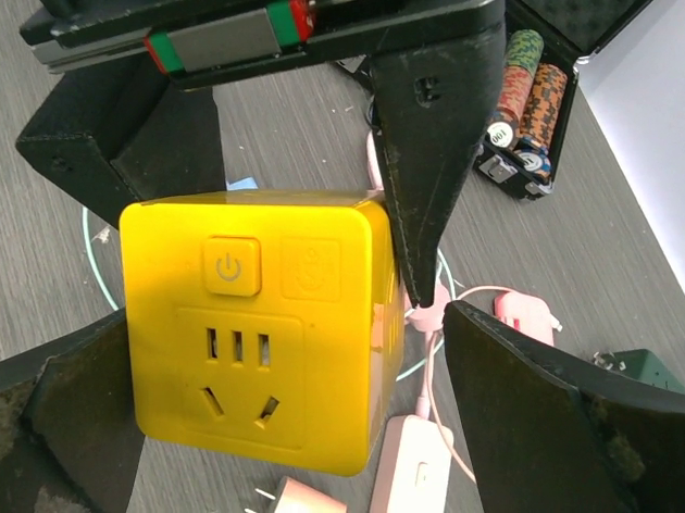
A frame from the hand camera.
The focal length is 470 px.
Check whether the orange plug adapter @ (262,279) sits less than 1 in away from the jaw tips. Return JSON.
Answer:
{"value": false}
